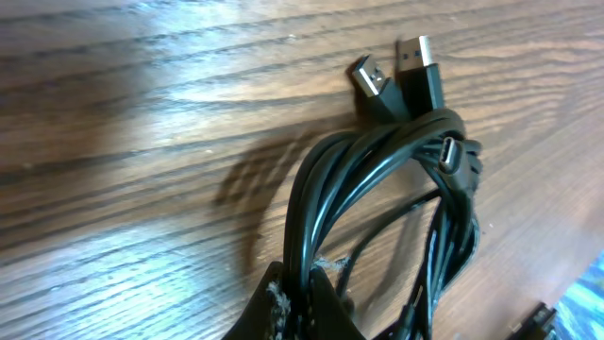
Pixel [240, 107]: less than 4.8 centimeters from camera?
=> no
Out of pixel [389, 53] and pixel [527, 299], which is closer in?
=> pixel [389, 53]
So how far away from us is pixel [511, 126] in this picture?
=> ~21.9 centimeters
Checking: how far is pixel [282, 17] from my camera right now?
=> ~10.2 centimeters
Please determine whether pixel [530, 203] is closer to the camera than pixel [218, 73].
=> no
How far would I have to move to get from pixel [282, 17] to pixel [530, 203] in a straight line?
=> ~30.7 centimeters
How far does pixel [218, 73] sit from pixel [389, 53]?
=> ~7.7 centimeters
